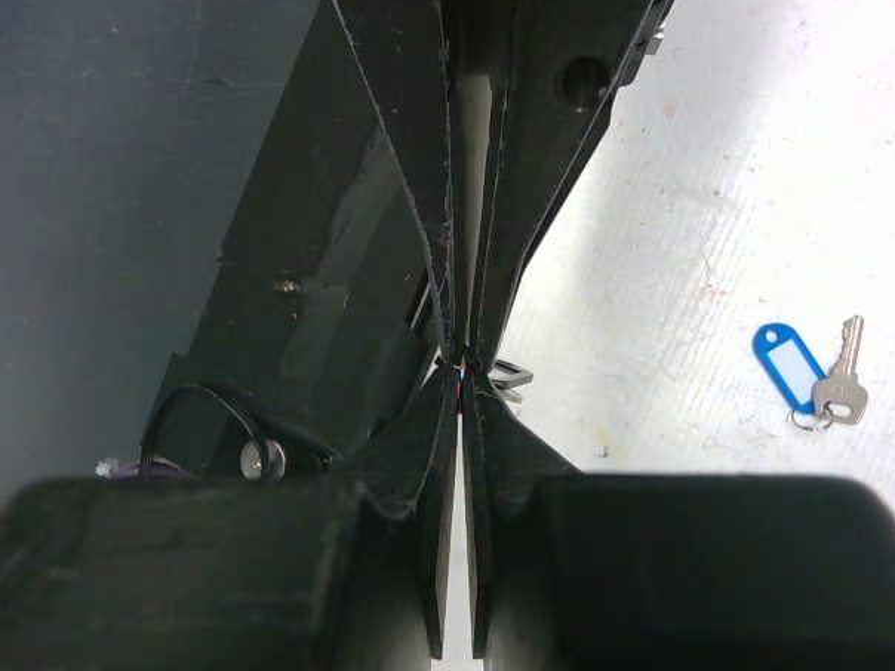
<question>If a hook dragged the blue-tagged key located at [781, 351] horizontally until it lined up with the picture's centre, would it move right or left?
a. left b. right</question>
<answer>a</answer>
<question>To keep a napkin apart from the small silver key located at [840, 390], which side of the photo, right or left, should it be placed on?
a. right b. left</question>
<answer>b</answer>
